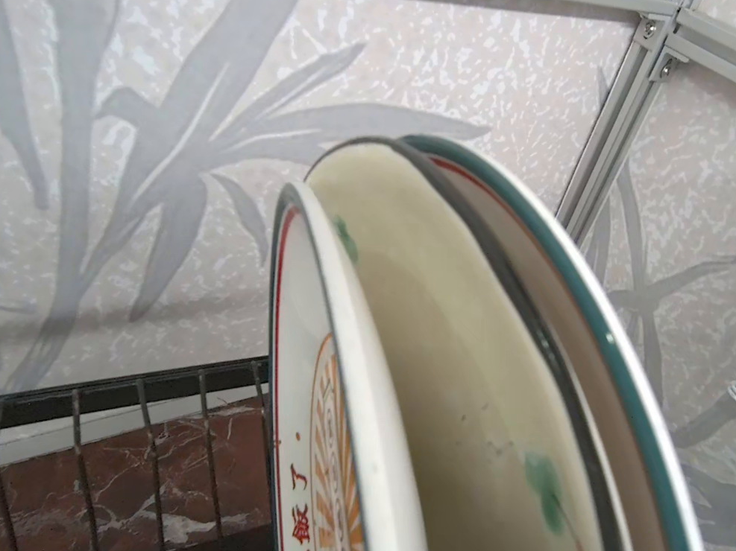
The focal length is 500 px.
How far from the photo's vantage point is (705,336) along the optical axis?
47.6 cm

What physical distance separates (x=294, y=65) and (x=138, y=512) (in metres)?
0.355

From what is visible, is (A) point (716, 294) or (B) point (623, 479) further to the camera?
(A) point (716, 294)

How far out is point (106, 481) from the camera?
1.451ft

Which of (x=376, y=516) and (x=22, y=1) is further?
(x=22, y=1)

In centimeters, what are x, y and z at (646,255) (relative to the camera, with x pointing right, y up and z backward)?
(31.1, 2.1, -52.7)

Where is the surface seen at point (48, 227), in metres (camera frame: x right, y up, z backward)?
(-0.222, 0.030, -0.388)

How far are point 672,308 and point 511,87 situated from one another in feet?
0.917

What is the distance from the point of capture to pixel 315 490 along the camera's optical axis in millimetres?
176

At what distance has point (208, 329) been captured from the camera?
0.501 m

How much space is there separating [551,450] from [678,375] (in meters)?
0.548

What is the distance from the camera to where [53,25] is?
0.320 metres

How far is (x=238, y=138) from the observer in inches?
15.82

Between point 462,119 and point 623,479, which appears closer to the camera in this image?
point 623,479

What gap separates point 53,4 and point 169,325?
24.8 centimetres

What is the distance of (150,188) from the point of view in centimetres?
39.9

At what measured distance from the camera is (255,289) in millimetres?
495

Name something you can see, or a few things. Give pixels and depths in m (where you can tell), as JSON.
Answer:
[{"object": "green-rimmed plate", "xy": [617, 408], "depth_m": 0.062}, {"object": "cream plate", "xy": [454, 362]}, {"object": "sunburst plate", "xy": [315, 485], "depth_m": 0.176}]
